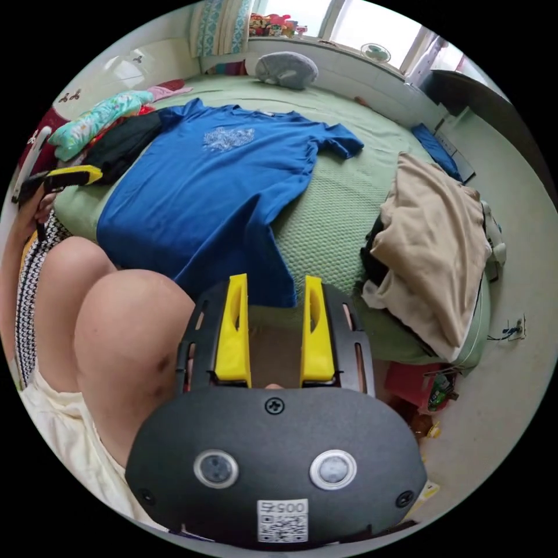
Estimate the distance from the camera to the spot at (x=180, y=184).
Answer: 8.4 inches
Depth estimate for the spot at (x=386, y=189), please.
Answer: 10.7 inches
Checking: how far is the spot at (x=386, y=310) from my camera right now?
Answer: 8.2 inches
